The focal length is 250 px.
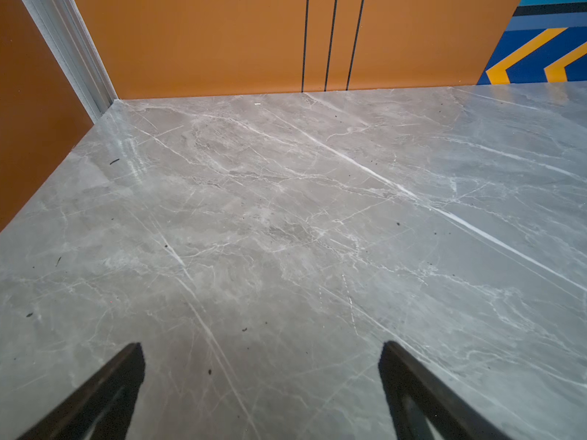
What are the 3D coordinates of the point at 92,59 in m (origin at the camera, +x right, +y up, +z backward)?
(-0.301, 0.225, -0.329)

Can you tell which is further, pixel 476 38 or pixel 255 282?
pixel 476 38

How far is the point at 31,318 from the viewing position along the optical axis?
0.157 metres

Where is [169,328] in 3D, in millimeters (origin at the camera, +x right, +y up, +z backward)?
(-86, -70, -160)

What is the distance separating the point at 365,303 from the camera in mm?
181

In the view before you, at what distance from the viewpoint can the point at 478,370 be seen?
0.524 ft

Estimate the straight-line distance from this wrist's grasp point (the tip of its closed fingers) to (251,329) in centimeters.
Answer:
7.5

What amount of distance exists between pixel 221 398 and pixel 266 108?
0.323 meters

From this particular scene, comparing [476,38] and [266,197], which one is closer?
[266,197]

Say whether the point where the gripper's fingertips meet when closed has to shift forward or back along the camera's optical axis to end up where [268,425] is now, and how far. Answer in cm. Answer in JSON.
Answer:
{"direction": "forward", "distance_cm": 4.0}

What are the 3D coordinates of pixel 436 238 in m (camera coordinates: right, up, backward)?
(0.114, -0.014, -0.218)

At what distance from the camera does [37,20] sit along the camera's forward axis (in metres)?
0.268

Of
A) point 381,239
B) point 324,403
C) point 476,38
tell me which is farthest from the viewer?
point 476,38

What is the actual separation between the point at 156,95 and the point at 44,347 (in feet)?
1.249

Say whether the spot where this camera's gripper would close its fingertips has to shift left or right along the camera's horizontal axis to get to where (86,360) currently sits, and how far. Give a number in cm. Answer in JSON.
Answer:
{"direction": "left", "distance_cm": 12.0}

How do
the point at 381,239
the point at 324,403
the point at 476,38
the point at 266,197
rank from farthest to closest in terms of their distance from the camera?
the point at 476,38
the point at 266,197
the point at 381,239
the point at 324,403

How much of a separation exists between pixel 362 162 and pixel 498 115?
200mm

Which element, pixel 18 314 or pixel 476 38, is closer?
pixel 18 314

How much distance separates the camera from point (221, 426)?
0.434 feet

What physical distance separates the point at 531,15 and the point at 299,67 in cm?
31.2

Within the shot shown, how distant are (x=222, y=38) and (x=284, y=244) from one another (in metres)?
0.320

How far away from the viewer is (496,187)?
259mm

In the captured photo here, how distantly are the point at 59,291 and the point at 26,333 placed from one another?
0.030m

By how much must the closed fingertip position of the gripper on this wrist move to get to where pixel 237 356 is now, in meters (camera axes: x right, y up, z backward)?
(-0.023, -0.031, -0.060)

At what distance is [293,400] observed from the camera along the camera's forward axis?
0.143 meters

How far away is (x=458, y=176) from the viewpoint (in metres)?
0.268

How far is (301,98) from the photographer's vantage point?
36.8 cm
